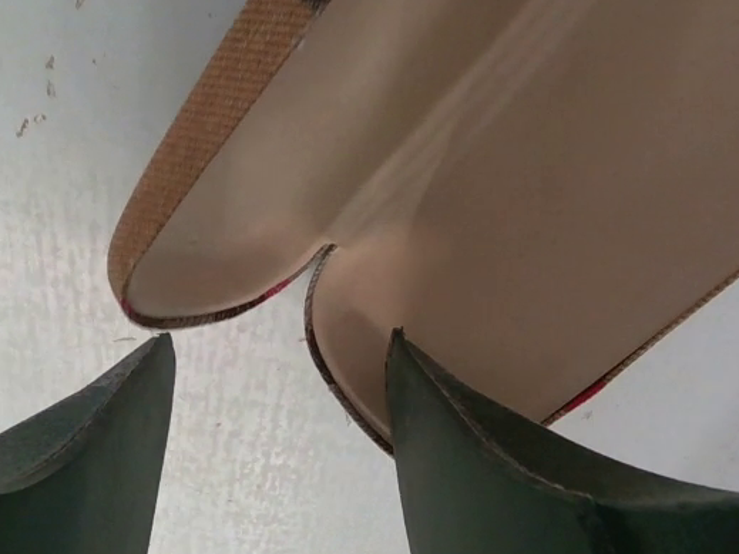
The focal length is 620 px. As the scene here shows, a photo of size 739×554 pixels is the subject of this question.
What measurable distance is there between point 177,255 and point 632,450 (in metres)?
0.170

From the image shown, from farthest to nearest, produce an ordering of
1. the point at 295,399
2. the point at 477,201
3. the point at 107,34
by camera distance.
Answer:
the point at 295,399 → the point at 477,201 → the point at 107,34

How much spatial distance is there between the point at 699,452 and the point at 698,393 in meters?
0.028

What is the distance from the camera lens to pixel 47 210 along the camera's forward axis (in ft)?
0.454

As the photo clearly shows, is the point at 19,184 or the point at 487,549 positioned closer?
the point at 487,549

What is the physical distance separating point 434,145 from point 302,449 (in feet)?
0.346

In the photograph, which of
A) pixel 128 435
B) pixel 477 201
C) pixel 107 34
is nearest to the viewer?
pixel 128 435

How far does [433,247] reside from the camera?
0.503ft

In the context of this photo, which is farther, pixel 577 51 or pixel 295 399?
pixel 295 399

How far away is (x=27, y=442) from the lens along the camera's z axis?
3.04 inches

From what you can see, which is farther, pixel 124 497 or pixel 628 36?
pixel 628 36

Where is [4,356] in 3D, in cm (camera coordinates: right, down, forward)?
(-10.1, 2.2, 15.8)

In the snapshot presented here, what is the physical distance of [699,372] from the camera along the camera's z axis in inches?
7.90

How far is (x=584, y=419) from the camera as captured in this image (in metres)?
0.205

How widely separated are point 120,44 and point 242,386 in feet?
0.321

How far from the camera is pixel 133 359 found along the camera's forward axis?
0.118 m

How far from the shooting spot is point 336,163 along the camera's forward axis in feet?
0.418

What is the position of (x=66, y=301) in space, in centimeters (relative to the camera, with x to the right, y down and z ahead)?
(-8.0, 0.6, 15.2)

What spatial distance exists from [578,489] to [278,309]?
10.7 cm

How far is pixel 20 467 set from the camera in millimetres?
67

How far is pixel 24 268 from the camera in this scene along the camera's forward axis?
0.145 m

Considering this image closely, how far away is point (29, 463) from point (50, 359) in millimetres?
103

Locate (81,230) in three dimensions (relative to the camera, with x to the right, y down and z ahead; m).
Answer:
(-0.071, -0.012, 0.142)
